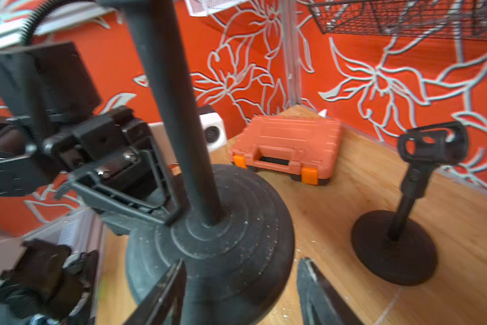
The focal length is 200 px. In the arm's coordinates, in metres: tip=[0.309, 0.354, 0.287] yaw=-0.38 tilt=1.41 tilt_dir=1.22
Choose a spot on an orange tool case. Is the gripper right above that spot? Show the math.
Orange tool case: at (287, 146)
Spot straight below the gripper: (249, 283)
Error right in the image ≈ 0.069 m
Error up in the image ≈ 0.369 m
Image right, in the arm's axes = (cos(yaw), sin(yaw)) = (cos(-0.38), sin(-0.38)) = (0.929, -0.371)
Image up, in the arm's axes = (-sin(yaw), cos(yaw)) = (0.371, 0.929)
Move = error right × image right + error up × image up = 0.069 × (0.929, -0.371) + 0.369 × (0.371, 0.929) = (0.201, 0.317) m
New position = tip + move = (0.309, 0.354) + (0.201, 0.317) = (0.510, 0.671) m
Length of the move = √(0.201² + 0.317²) = 0.375 m
Lined up (within 0.02 m)? 0.375 ≥ 0.02, so no
